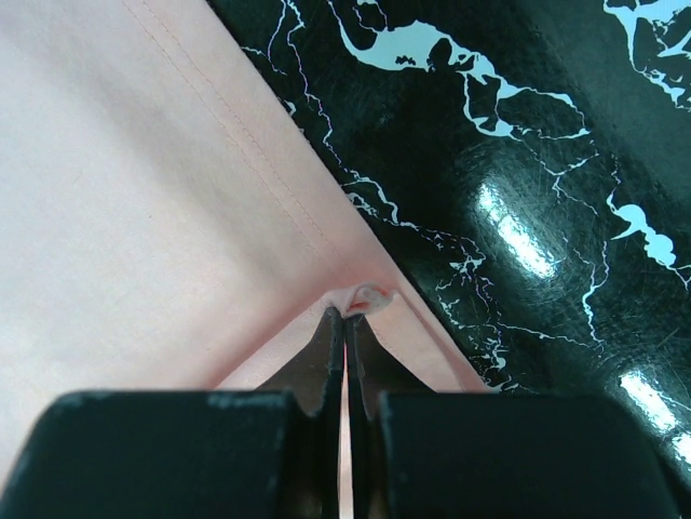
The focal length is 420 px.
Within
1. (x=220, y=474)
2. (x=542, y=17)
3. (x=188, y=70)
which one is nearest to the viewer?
(x=220, y=474)

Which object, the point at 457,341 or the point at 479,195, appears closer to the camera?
the point at 479,195

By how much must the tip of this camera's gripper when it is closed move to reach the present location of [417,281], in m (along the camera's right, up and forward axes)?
(0.029, 0.012, 0.021)

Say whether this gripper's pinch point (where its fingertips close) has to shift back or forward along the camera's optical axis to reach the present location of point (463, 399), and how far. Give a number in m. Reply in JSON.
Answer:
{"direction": "back", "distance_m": 0.115}

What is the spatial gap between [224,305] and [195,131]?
0.247ft

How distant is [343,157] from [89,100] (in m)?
0.11

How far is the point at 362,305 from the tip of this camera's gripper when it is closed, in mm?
21

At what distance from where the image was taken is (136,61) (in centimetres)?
15.9

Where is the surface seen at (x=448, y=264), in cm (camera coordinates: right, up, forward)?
(3.9, 0.0, 16.6)

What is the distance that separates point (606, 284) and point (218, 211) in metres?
0.15

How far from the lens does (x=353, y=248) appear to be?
0.17m

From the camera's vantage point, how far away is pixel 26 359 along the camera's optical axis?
22.9cm

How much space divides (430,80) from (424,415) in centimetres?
13.5

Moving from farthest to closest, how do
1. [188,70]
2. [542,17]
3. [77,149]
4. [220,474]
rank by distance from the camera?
[77,149], [188,70], [542,17], [220,474]

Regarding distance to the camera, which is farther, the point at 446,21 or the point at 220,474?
the point at 446,21

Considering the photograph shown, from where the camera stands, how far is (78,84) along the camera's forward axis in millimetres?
167

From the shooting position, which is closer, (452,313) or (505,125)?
(505,125)

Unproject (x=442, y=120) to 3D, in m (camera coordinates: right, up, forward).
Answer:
(0.032, 0.050, 0.147)

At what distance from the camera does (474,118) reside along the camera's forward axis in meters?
0.14

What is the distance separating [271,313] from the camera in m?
0.19

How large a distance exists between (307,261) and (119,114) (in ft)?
0.31

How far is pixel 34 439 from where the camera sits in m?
0.03

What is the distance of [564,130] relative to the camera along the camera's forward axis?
0.14 metres

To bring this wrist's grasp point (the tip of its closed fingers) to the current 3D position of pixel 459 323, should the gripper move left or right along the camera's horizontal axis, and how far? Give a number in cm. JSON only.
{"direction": "right", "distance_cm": 4.7}

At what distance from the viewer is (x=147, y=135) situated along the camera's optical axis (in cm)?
16.9

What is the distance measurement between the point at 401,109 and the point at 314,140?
0.110ft

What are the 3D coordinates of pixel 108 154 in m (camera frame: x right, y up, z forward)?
(-0.101, 0.046, 0.175)
